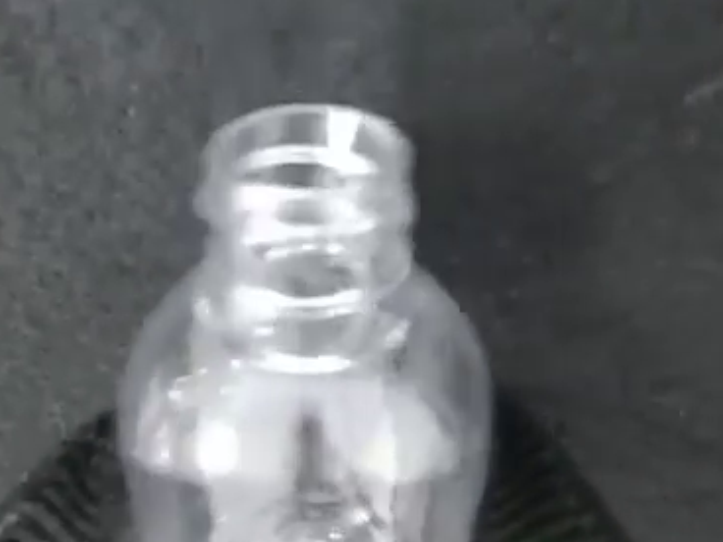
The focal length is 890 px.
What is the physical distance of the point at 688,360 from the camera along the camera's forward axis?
0.388 ft

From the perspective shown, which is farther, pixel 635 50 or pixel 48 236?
pixel 48 236

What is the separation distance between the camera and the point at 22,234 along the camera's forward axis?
0.13 meters

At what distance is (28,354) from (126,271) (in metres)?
0.03

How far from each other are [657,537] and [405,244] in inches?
2.57

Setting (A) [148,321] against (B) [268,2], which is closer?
(B) [268,2]

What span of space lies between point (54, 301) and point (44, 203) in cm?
1.8

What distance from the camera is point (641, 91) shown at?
99 millimetres

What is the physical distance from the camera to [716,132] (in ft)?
0.33

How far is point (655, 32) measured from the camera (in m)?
0.10

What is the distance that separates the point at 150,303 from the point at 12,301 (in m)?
0.02

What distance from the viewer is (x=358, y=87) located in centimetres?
10.5

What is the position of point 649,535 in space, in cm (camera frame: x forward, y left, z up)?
(13.9, -4.4, -4.1)

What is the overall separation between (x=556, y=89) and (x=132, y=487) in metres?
0.07

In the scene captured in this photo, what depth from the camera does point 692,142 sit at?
3.97 inches

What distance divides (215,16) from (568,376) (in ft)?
0.22

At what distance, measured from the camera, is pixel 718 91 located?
0.10 metres

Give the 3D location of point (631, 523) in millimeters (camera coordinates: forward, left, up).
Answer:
(138, -41, -39)

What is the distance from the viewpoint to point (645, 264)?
0.364 ft

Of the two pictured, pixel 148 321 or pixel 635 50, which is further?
pixel 148 321

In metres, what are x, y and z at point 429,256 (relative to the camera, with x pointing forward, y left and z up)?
(0.116, -0.009, 0.002)
